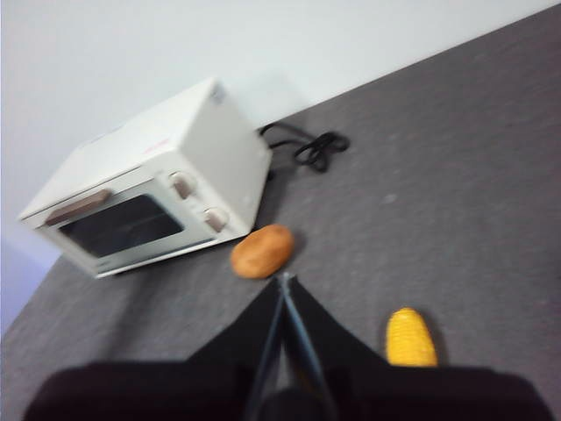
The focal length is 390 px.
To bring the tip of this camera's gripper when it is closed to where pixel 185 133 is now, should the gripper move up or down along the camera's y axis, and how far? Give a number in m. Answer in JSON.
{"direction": "up", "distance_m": 0.126}

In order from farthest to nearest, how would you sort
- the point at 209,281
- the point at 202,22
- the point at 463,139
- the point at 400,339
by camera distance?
the point at 202,22 → the point at 209,281 → the point at 463,139 → the point at 400,339

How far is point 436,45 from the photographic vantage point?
72.9 cm

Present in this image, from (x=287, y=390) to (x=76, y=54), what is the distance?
2.805ft

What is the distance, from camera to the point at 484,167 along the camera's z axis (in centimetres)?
49.7

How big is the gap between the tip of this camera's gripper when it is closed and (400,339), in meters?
0.26

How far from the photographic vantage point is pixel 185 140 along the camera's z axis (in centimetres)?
52.0

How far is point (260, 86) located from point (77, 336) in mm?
597

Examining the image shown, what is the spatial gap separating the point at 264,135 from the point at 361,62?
25.7 centimetres

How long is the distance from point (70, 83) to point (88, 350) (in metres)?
0.60

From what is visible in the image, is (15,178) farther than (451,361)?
Yes

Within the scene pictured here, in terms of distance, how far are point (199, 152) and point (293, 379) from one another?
463 millimetres

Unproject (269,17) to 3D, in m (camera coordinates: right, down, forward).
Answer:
(-0.033, -0.354, 0.732)

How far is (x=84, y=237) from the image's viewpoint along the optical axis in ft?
2.20

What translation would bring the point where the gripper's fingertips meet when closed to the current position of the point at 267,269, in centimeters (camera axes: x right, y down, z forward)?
(-2.7, 5.6, 39.8)

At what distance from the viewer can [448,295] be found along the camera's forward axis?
1.331 ft

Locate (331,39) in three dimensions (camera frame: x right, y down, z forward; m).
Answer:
(0.083, -0.320, 0.746)

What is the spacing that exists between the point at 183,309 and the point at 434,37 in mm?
638

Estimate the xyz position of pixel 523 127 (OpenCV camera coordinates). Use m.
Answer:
(0.303, -0.104, 0.509)

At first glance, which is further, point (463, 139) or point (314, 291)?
point (463, 139)

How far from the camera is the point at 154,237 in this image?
0.64m

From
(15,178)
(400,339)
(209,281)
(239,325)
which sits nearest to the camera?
(239,325)

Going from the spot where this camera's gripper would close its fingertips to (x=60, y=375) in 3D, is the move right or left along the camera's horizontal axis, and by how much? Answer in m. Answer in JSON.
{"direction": "left", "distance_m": 0.032}

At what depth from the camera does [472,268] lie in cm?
41.2

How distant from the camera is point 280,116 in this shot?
896 mm

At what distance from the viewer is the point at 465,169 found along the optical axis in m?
0.51

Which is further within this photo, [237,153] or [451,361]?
[237,153]
